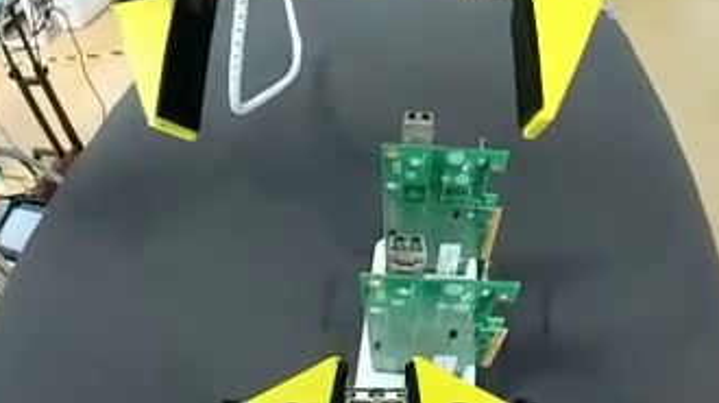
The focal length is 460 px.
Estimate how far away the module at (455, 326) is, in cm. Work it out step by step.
Physical size ≈ 6.6 cm
Edges: (366, 321), (505, 329)
Size in the image = √((505 - 366)² + (329 - 321)²) = 139 px
Distance = focal length × physical size / size in the image = 460 × 6.6 / 139 = 21.8 cm
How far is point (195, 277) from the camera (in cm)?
34.7
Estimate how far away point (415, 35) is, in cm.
57.3
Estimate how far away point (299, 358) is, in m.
0.30
